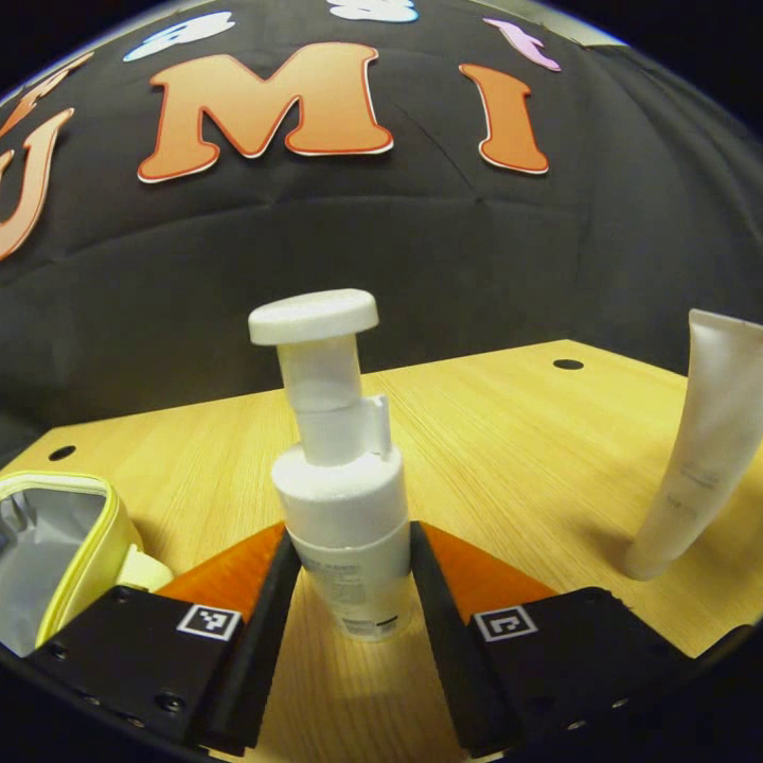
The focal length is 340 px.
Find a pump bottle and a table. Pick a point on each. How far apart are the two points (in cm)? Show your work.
Pump bottle: at (341, 477), depth ≈ 9.8 cm
Table: at (506, 445), depth ≈ 30.9 cm
Offset in the image plane ≈ 15.7 cm
Depth offset = 30.9 - 9.8 = 21.1 cm
Total distance = √(offset in the image plane² + depth offset²) = √(15.7² + 21.1²) = 26.3 cm
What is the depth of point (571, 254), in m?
0.550
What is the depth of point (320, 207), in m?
0.422
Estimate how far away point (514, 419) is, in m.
0.356
